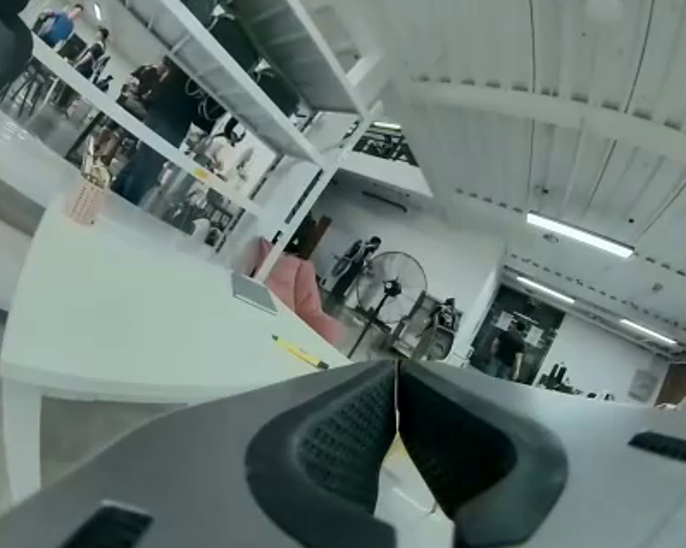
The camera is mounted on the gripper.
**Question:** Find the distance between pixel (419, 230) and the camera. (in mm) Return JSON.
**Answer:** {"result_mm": 5129}

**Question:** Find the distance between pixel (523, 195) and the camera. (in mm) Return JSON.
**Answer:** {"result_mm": 2844}

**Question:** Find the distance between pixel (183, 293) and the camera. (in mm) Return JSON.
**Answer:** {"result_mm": 631}

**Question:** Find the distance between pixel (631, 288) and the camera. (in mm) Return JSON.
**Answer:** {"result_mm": 2890}

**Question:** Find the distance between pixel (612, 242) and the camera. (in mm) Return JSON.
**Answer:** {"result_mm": 1848}

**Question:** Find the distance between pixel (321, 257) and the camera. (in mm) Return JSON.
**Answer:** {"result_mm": 5943}

